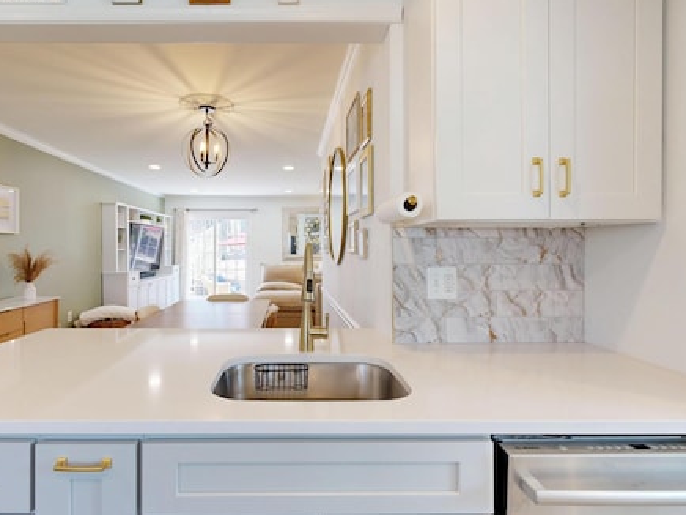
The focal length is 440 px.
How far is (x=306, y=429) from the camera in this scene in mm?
912

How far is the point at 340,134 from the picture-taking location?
322cm

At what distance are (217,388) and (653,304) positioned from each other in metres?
1.32

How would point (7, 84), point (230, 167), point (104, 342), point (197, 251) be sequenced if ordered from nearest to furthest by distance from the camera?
point (104, 342) < point (7, 84) < point (230, 167) < point (197, 251)

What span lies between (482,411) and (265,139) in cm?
390

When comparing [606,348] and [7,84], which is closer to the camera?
[606,348]

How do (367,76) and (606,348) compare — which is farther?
(367,76)

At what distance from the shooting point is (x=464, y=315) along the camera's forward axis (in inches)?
66.3

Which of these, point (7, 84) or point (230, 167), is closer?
point (7, 84)

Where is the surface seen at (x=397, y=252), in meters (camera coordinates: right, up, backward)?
(0.19, 0.02, -1.66)

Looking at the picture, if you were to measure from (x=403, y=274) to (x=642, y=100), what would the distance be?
0.86 meters

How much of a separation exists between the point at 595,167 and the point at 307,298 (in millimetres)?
936

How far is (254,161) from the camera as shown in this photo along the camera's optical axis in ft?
17.7

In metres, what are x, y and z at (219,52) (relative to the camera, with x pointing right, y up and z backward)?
(-0.73, 1.20, -2.50)

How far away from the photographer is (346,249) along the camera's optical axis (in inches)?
115

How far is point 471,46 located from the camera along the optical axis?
1302 mm

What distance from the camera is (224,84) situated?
2.97 metres

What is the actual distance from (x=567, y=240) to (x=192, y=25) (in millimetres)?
1553

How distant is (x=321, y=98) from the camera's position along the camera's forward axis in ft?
10.8

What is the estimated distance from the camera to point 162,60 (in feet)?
8.34

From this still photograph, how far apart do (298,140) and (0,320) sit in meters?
3.10

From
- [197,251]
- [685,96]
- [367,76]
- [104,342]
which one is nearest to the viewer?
[685,96]

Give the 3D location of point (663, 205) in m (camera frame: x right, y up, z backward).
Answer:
(0.90, 0.15, -1.38)
